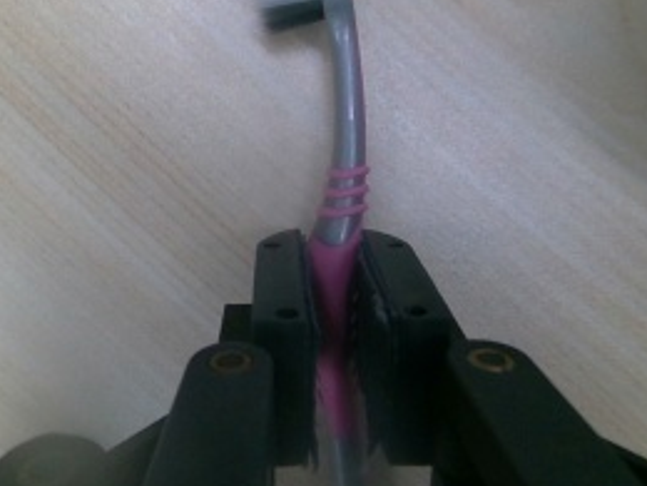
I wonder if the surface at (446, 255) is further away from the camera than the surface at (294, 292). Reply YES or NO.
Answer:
YES
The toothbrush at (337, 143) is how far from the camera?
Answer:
Roughly 4.1 inches
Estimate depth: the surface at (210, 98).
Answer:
Roughly 4.3 inches
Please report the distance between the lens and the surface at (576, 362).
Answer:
Roughly 4.7 inches
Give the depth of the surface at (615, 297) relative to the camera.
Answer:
Roughly 4.6 inches
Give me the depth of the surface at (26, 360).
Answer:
Roughly 4.4 inches
